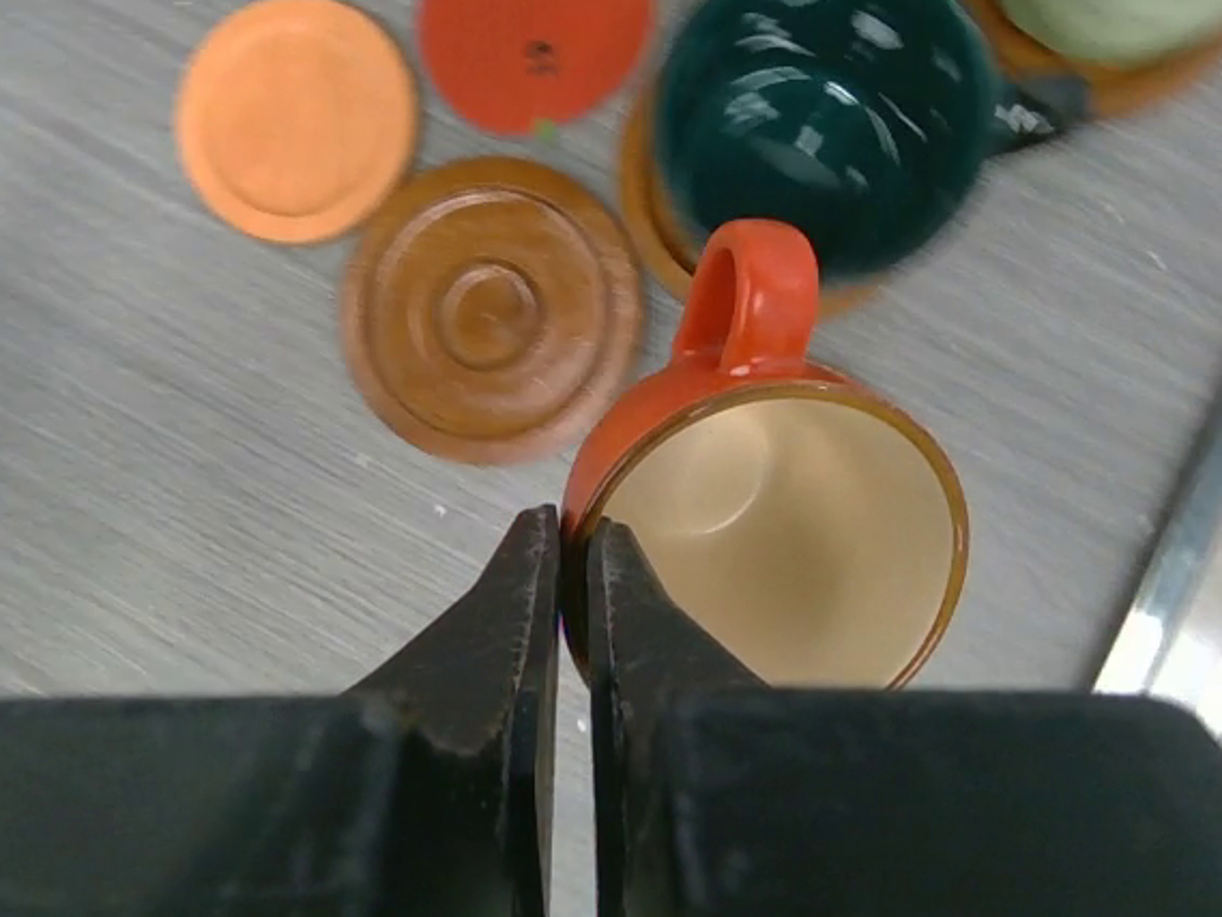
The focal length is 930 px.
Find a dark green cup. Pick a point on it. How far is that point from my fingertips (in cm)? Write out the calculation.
Where the fingertips would meet: at (572, 535), depth ≈ 14.9 cm
Dark green cup: at (842, 106), depth ≈ 26.1 cm
Ahead = object depth − fingertip depth = 26.1 − 14.9 = 11.2 cm
Right of the fingertips ≈ 7.4 cm
Down from the fingertips ≈ -10.8 cm
Total distance = √(ahead² + right² + down²) = √(11.2² + 7.4² + (-10.8)²) = 17.2 cm
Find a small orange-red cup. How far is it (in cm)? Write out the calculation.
Pixel: (778, 482)
Edge pixels: (652, 376), (965, 569)
Size in the image = √((965 − 652)² + (569 − 376)²) = 368 px
Real size ≈ 5.5 cm
Depth = focal length × real size ÷ size in the image = 930 × 5.5 ÷ 368 = 13.9 cm
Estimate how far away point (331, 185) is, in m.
0.336
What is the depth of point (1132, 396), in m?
0.321
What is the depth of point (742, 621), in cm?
15.3
